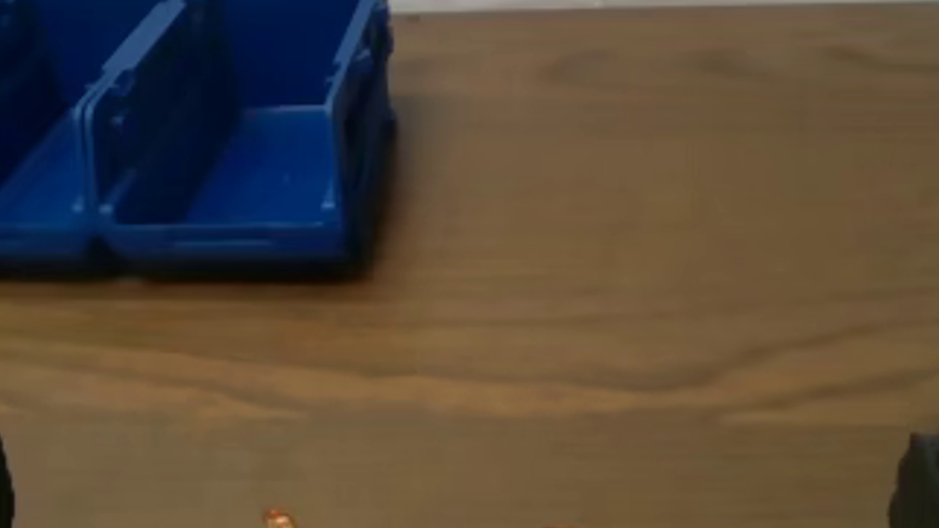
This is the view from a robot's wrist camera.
<question>How far sideways must you move the gripper to be aligned with the blue tray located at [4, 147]?</question>
<answer>22.8 centimeters left</answer>
<question>How far ahead of the fingertips is the blue tray, measured along the gripper's pointing direction?</question>
<answer>Approximately 32.8 centimeters</answer>
